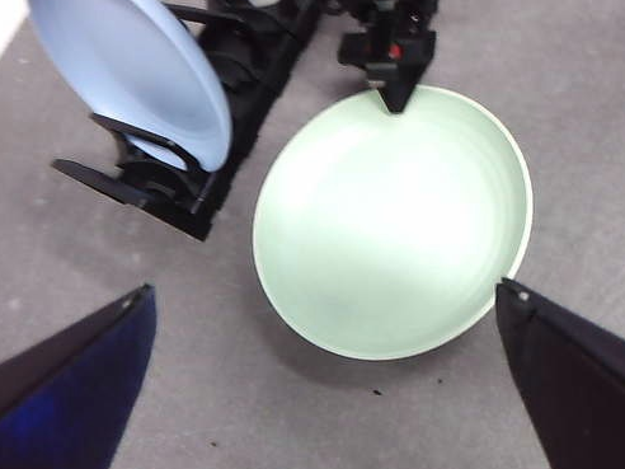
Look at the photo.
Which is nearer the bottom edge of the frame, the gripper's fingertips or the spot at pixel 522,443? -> the spot at pixel 522,443
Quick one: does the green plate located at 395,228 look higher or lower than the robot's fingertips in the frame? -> higher
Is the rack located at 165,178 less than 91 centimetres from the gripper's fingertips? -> yes
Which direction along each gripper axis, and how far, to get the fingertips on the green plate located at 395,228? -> right: 4.9 centimetres, down: 10.4 centimetres, forward: 26.3 centimetres
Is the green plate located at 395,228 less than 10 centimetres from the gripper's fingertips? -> no
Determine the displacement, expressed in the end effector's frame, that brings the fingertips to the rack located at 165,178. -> left: 14.0 centimetres, down: 9.9 centimetres, forward: 35.5 centimetres
